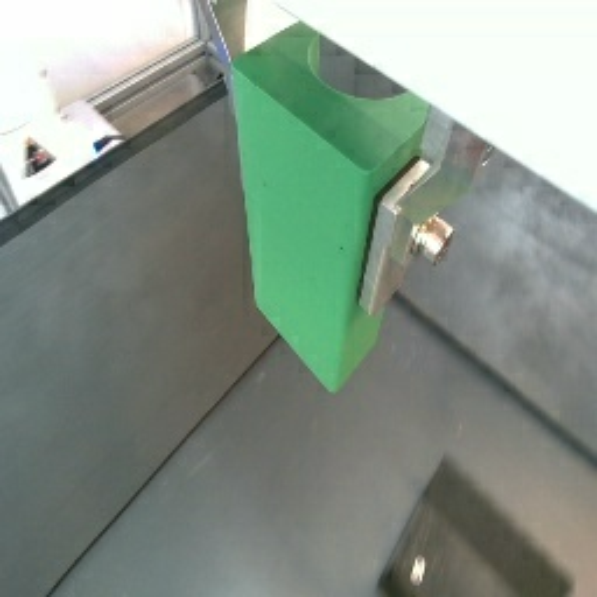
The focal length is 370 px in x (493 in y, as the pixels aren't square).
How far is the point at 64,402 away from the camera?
0.324 meters

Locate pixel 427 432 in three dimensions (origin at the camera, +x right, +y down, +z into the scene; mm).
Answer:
(148, 107, 395)

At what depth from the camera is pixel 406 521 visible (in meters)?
0.353

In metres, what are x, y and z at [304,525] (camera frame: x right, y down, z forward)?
(0.012, 0.163, 0.352)

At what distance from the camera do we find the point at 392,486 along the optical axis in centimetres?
36.9

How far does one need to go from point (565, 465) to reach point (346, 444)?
229mm

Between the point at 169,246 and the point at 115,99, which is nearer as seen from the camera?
the point at 169,246

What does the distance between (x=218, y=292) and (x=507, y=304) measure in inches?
12.84

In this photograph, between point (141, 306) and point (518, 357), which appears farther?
point (518, 357)

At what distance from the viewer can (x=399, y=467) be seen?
0.378 metres

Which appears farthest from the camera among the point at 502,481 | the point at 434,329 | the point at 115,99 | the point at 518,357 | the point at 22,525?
the point at 115,99

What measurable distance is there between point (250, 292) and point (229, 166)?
0.108 metres

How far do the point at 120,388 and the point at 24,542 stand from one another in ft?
0.389

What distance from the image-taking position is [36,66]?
0.413 m

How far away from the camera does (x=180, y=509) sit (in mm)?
358

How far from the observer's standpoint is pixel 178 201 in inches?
14.82

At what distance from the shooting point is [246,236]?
0.419 meters

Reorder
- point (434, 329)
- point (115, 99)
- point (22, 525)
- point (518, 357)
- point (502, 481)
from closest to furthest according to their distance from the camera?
point (22, 525) → point (502, 481) → point (518, 357) → point (434, 329) → point (115, 99)

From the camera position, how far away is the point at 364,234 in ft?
0.428

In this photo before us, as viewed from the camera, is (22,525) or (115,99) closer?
(22,525)

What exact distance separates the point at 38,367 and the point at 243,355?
0.196m

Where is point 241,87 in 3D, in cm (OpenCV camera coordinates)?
(-1.8, -5.8, 13.2)

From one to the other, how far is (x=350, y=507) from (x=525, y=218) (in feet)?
0.998
